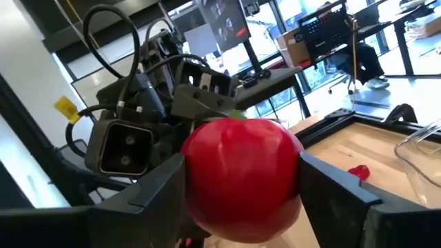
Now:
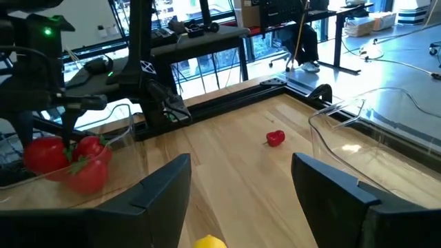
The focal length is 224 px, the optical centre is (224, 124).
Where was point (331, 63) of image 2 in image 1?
[402, 72]
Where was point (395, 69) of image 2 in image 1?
out of view
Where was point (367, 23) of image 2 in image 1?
[435, 19]
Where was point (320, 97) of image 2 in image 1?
[401, 119]
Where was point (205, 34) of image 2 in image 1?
[259, 81]
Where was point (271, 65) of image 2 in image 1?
[330, 91]
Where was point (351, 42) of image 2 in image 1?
[420, 45]
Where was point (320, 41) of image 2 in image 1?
[380, 54]
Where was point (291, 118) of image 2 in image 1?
[371, 148]
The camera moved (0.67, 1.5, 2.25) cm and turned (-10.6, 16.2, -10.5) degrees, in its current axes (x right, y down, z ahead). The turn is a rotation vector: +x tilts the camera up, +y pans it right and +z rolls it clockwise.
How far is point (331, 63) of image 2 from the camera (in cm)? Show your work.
Match in image 1: (402, 72)
Lens distortion: small
With the camera's turn undone = (402, 72) rotated by (10.6, -16.2, 10.5) degrees = (330, 63)
Parallax in x = 330 - 331 = -1 px, too small to triangulate
Depth by eye ~ 328.2 cm
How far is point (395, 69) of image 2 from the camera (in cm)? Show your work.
Match in image 1: out of view, so can't triangulate
Depth by eye ~ 274.9 cm
